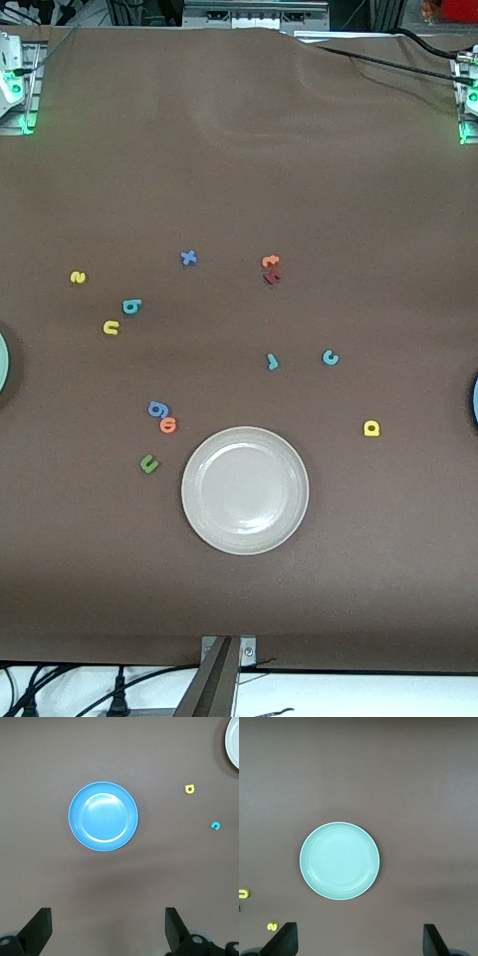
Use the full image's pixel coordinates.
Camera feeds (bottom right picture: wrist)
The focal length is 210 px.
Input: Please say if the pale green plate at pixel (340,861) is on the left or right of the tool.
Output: left
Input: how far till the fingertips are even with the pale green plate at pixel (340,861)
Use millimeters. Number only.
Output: 393
